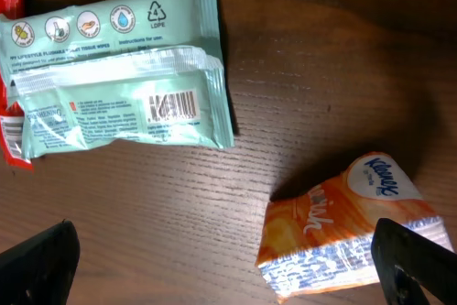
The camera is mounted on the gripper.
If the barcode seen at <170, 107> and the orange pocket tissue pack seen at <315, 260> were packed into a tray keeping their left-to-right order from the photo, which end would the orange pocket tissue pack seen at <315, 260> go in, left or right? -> right
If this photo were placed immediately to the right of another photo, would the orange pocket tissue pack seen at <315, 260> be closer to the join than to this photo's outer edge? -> no
